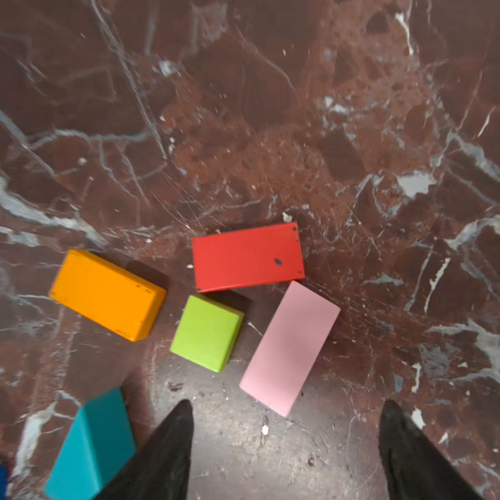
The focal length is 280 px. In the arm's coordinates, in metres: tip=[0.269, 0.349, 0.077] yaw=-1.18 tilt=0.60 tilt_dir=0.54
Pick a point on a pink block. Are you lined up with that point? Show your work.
Pink block: at (290, 348)
Where the gripper would land if it went straight down: (291, 370)
Gap right in the picture ≈ 0.000 m
Gap up in the picture ≈ 0.010 m
Picture right, in the arm's axes = (cos(yaw), sin(yaw)) = (cos(-1.18), sin(-1.18)) = (0.381, -0.925)
Picture up, in the arm's axes = (-sin(yaw), cos(yaw)) = (0.925, 0.381)
Move = gap right × picture right + gap up × picture up = 0.000 × (0.381, -0.925) + 0.010 × (0.925, 0.381) = (0.009, 0.004) m
New position = tip + move = (0.269, 0.349) + (0.009, 0.004) = (0.278, 0.353) m
Length of the move = √(0.009² + 0.004²) = 0.010 m
Lined up (within 0.02 m)? 0.010 < 0.02, so yes
